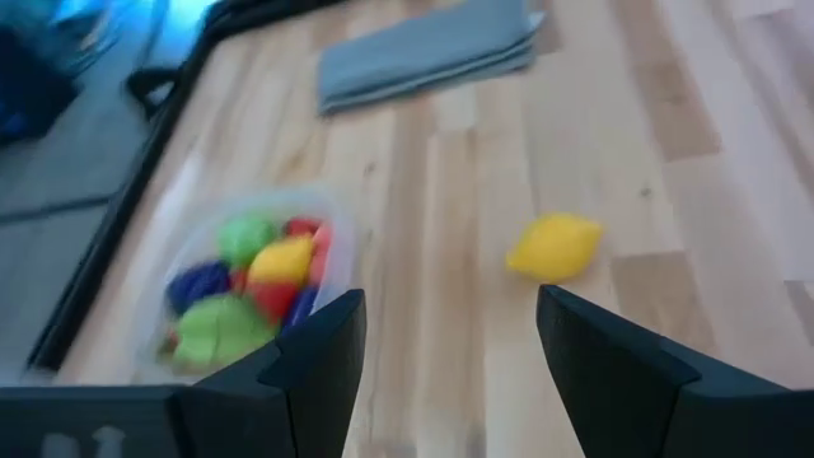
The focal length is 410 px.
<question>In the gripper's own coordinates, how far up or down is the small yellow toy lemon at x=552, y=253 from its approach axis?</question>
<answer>down 4.6 cm</answer>
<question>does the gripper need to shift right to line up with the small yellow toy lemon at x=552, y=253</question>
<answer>yes</answer>
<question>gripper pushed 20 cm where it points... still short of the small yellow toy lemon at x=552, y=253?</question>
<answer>no</answer>
